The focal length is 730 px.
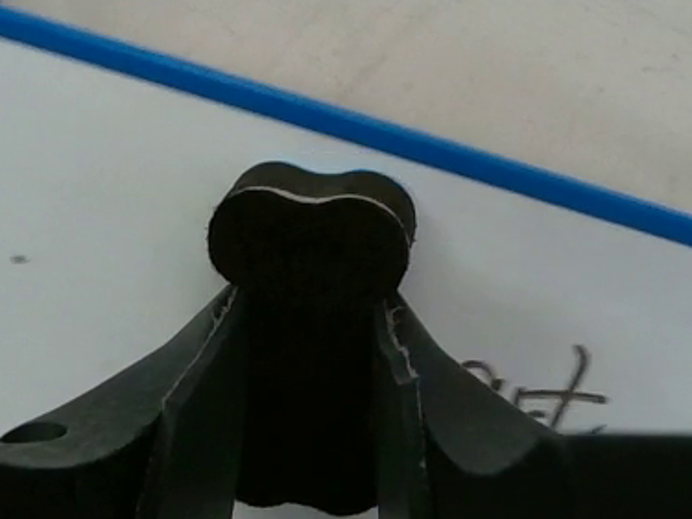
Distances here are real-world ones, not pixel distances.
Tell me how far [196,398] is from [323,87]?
0.814ft

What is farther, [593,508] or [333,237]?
[333,237]

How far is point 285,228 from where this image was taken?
132 millimetres

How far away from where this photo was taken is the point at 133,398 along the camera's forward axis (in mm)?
89

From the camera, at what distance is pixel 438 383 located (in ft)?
0.313

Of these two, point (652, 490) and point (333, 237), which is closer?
point (652, 490)

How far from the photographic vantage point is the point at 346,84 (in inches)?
12.53

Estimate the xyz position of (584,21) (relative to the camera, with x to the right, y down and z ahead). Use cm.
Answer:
(10.0, -10.0, 29.8)

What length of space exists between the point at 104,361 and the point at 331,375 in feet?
0.171

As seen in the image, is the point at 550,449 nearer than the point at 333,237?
Yes

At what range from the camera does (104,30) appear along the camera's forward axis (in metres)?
0.360

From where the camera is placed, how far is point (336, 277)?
0.440ft

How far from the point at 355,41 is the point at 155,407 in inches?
10.45

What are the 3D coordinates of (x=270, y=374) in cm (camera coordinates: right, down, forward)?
(-1.5, 2.2, 14.1)

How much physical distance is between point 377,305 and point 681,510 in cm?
10.1

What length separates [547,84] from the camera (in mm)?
295

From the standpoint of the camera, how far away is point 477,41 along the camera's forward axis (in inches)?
12.11

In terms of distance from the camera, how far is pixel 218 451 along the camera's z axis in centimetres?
10.3

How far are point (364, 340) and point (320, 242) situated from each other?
20mm

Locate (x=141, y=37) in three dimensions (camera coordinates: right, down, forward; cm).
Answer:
(-10.2, -11.1, 35.4)

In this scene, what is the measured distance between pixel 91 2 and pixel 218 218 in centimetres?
28.9
